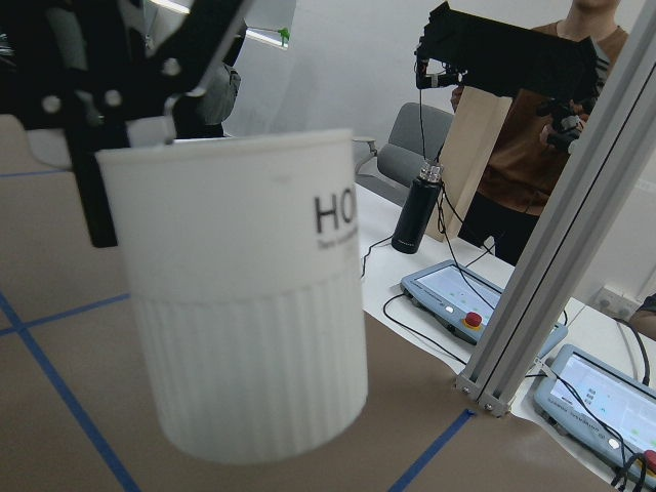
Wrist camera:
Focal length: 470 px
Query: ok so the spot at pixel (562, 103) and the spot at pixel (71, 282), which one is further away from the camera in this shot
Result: spot at pixel (562, 103)
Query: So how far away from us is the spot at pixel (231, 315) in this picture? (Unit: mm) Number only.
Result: 145
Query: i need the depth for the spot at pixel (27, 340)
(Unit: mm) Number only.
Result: 514
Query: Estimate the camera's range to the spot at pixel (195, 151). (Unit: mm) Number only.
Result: 130
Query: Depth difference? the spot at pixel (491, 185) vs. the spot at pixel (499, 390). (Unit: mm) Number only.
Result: 950
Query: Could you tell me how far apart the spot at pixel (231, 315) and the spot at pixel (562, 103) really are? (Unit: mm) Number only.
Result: 1073
